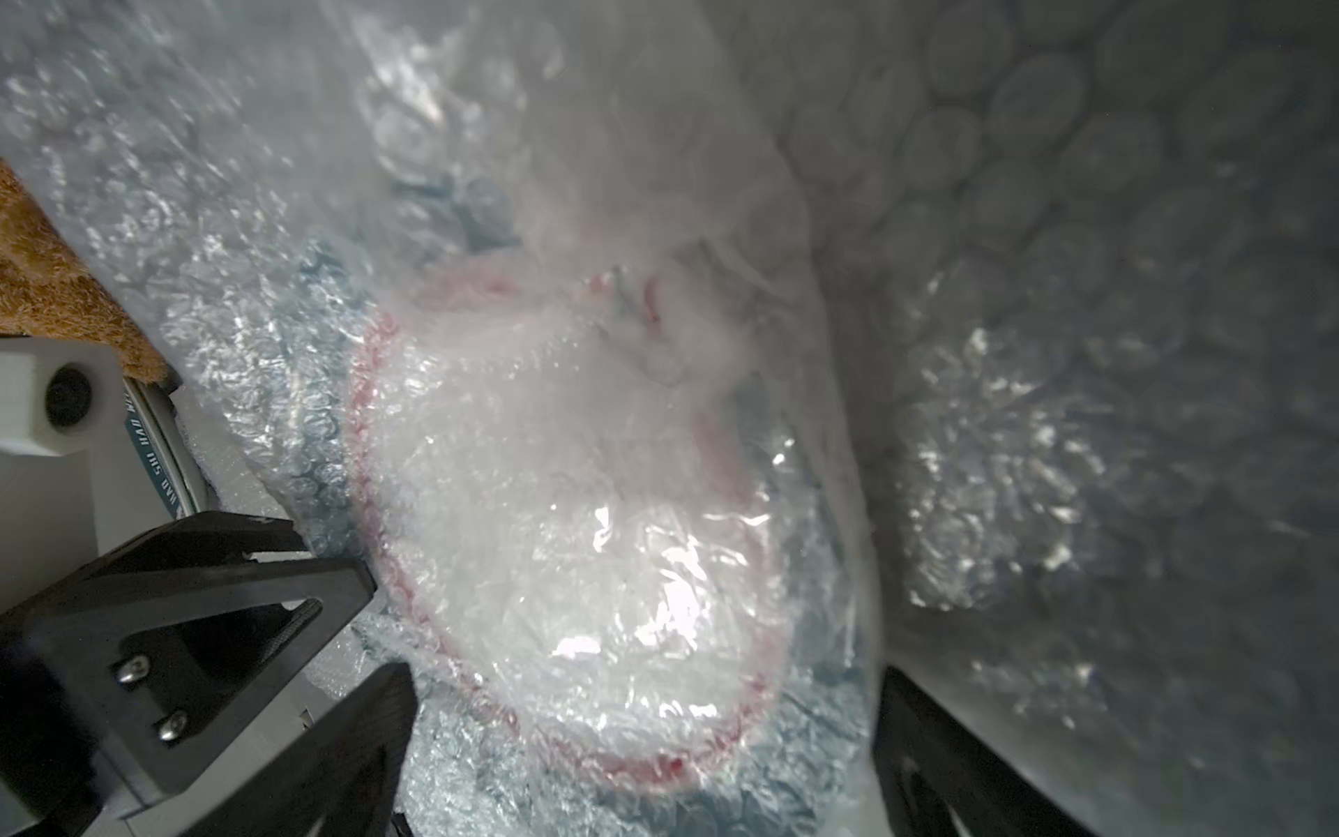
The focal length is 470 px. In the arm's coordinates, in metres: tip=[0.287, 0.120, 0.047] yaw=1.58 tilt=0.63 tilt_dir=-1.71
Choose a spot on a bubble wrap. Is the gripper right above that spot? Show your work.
Bubble wrap: at (420, 370)
Going straight down, the gripper lands at: (702, 624)
Offset right in the image ≈ -0.086 m
Offset up in the image ≈ 0.046 m
Image right, in the arm's axes = (cos(yaw), sin(yaw)) = (cos(1.58), sin(1.58)) = (-0.009, 1.000)
Image up, in the arm's axes = (-sin(yaw), cos(yaw)) = (-1.000, -0.009)
Move = offset right × image right + offset up × image up = -0.086 × (-0.009, 1.000) + 0.046 × (-1.000, -0.009) = (-0.045, -0.086) m
Goal = tip + move = (0.287, 0.120) + (-0.045, -0.086) = (0.242, 0.034) m
Length of the move = √((-0.045)² + (-0.086)²) = 0.097 m
Lined up (within 0.02 m)? 0.097 ≥ 0.02, so no
